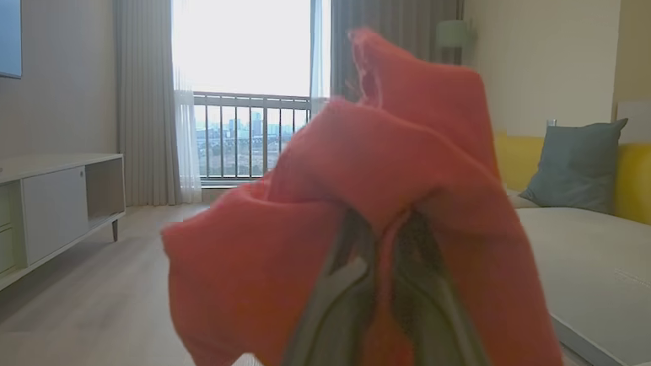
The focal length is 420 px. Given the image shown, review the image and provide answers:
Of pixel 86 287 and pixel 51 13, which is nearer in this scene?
pixel 86 287

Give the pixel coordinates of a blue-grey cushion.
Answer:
[576, 163]

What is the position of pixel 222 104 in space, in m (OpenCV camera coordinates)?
(-0.891, -0.685, 3.790)

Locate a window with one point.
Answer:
(248, 74)

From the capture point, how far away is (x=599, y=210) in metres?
1.612

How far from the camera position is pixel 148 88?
3.437 m

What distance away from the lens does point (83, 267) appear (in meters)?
2.116

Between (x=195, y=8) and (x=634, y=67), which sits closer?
(x=634, y=67)

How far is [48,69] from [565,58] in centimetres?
303.4

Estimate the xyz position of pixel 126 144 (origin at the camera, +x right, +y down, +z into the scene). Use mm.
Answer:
(-1516, -300, 3448)

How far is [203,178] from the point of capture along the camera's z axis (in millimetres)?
3822

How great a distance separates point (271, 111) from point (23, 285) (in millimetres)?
2340

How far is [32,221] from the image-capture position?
1.597m

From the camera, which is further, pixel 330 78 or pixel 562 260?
pixel 330 78

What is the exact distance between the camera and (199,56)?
371.5 cm

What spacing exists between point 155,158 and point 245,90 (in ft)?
3.062

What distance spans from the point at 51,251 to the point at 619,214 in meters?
2.302

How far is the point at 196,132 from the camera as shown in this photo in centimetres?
374.9

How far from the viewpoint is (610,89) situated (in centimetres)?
207.1
